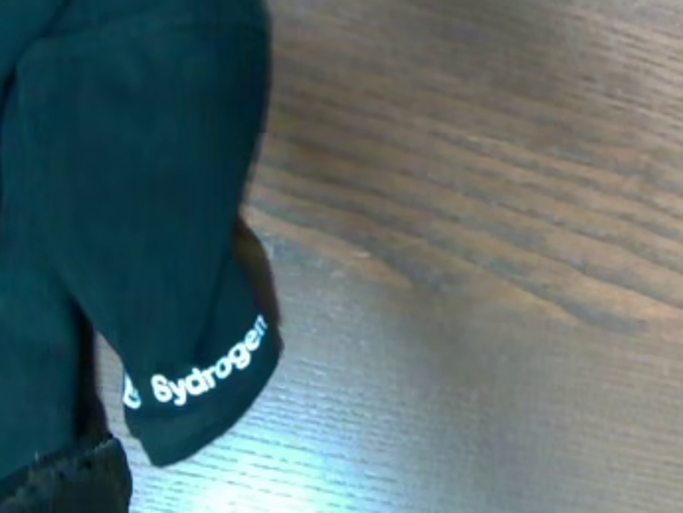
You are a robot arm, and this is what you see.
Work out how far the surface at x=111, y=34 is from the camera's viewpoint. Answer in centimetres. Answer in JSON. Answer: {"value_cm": 26.4}
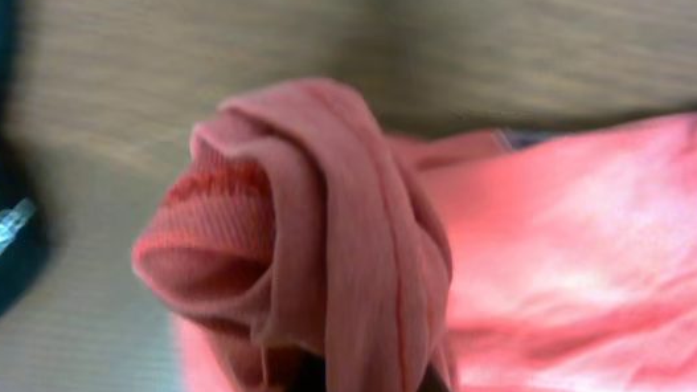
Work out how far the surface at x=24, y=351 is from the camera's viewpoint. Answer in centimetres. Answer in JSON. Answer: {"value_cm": 19.2}
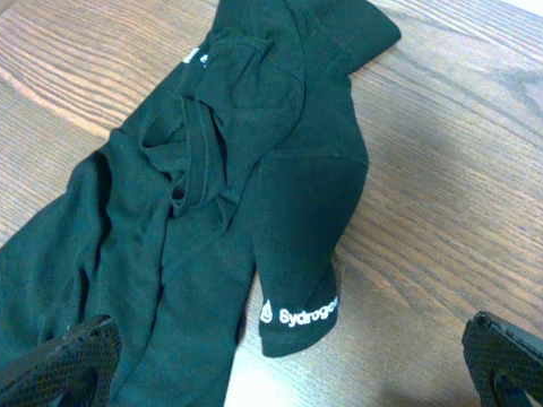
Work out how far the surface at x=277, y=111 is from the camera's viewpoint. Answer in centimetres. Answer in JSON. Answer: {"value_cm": 33.6}
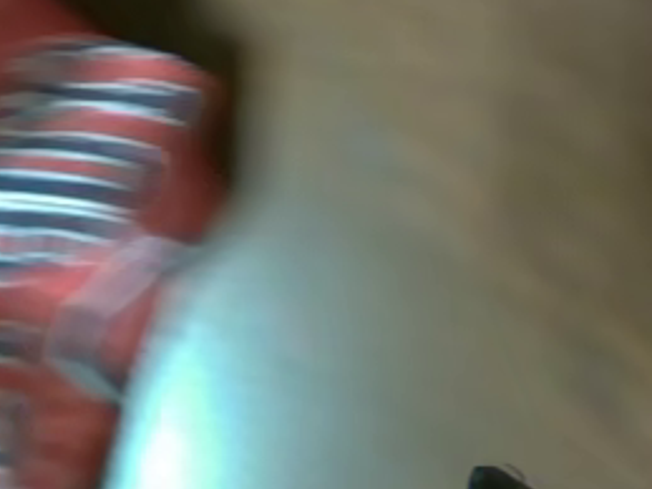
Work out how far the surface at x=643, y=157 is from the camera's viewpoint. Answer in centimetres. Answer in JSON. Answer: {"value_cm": 23.0}
